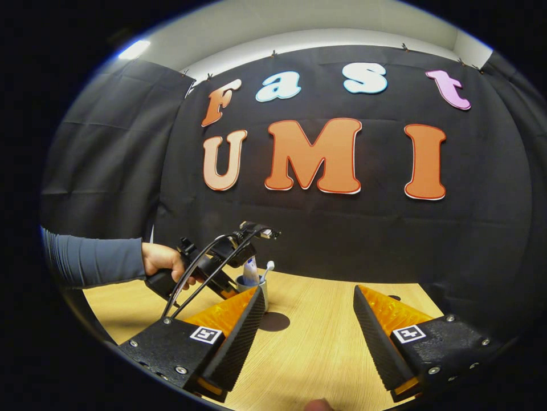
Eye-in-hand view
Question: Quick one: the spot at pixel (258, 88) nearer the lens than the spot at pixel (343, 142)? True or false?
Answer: False.

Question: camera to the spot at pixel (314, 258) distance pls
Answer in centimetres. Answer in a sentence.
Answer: Relative to the camera, the spot at pixel (314, 258) sits at a depth of 61.6 centimetres.

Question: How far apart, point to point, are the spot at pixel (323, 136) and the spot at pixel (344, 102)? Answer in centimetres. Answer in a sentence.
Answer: As the crow flies, the spot at pixel (323, 136) to the spot at pixel (344, 102) is 17.7 centimetres.

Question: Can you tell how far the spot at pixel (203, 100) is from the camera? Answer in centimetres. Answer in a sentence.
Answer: The estimated depth of the spot at pixel (203, 100) from the camera is 89.6 centimetres.

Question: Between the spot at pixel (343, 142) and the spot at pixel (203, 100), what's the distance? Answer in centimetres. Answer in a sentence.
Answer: The spot at pixel (343, 142) and the spot at pixel (203, 100) are 92.7 centimetres apart.

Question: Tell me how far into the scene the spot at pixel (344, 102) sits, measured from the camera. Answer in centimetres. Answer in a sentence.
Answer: The z-distance from the camera to the spot at pixel (344, 102) is 52.0 centimetres.

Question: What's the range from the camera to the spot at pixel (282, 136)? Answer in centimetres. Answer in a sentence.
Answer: The distance from the camera to the spot at pixel (282, 136) is 63.8 centimetres.

